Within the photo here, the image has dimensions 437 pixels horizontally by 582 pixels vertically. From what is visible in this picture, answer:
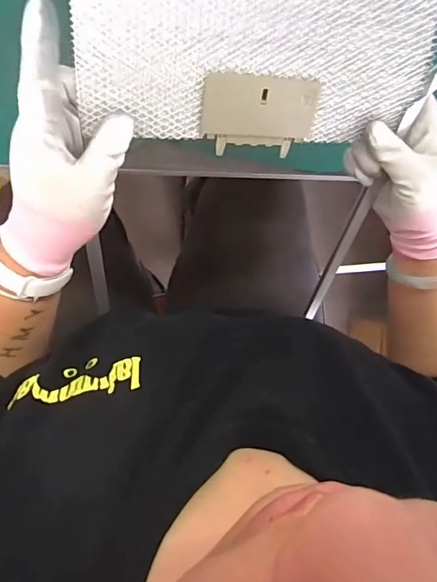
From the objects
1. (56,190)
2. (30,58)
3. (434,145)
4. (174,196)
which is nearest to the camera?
(30,58)

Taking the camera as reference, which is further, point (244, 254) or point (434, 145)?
point (244, 254)

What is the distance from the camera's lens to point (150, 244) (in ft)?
4.26

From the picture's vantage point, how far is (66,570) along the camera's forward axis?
0.677ft

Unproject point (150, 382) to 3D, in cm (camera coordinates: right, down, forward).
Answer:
(-4.6, 6.2, 30.5)

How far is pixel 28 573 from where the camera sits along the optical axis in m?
0.20

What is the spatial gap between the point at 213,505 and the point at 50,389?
13.6 cm

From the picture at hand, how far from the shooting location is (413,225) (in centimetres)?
38.5

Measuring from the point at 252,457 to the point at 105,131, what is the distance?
232 millimetres

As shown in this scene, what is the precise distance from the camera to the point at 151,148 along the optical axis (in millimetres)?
518

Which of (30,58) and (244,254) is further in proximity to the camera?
(244,254)

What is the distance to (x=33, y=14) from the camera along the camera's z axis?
261 mm

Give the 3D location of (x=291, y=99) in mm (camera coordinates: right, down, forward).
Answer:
(53, -138, 327)

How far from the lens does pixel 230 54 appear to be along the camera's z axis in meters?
0.30

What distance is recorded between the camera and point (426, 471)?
0.853 ft

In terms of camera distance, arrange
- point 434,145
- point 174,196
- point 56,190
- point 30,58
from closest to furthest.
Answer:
point 30,58, point 56,190, point 434,145, point 174,196

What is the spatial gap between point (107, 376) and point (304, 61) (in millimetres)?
258

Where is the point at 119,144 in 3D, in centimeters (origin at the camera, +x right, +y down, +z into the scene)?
(-6.7, -9.9, 30.8)

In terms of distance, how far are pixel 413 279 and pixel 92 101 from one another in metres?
0.31

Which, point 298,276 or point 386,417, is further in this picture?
point 298,276

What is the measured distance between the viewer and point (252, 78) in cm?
31.5

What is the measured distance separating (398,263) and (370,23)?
20.8 centimetres

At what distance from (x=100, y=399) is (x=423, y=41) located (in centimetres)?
33.7
